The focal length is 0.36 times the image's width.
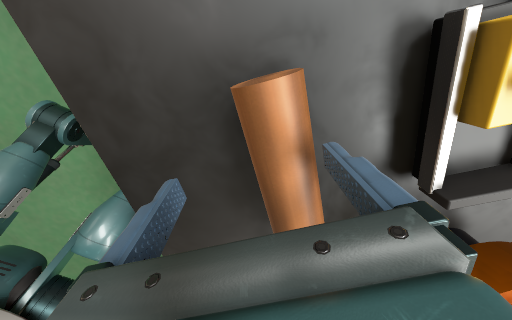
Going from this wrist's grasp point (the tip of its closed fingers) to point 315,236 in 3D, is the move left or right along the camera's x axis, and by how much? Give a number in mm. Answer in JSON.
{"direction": "right", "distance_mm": 22}

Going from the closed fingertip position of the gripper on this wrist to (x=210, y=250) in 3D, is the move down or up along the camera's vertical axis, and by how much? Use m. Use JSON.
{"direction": "down", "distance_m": 0.020}

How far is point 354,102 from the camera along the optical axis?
0.19 meters

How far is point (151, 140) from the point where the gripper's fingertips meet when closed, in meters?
0.11

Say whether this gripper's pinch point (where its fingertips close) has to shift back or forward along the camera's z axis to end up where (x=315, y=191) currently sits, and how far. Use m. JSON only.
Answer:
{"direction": "forward", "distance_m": 0.021}

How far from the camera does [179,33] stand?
0.523 ft

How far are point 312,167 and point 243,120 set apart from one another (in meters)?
0.07

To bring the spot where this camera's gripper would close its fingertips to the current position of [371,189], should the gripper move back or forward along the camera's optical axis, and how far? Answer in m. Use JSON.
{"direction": "back", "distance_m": 0.062}

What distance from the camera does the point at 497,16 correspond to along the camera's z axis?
0.15 metres

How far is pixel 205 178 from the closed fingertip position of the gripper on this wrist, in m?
0.09

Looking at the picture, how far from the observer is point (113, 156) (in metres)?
0.20

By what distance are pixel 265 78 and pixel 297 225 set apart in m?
0.13

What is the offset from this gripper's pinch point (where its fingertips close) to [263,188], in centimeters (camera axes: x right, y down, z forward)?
(1.1, 1.6, 2.3)

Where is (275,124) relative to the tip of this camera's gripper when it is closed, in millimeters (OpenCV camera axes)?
(17, -34, -15)

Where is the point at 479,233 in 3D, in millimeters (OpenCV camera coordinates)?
(303, 100, 270)

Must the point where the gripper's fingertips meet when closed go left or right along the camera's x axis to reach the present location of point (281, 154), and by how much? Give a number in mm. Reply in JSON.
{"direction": "right", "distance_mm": 23}

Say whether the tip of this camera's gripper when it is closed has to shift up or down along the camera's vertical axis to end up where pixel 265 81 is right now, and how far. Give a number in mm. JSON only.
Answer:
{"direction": "up", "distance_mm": 59}

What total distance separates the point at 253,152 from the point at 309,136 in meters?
0.04

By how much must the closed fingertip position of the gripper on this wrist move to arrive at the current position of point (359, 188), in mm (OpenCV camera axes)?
(54, 4, -56)

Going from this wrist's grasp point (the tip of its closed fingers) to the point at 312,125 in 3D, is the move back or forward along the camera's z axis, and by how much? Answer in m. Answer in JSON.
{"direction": "forward", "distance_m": 0.044}
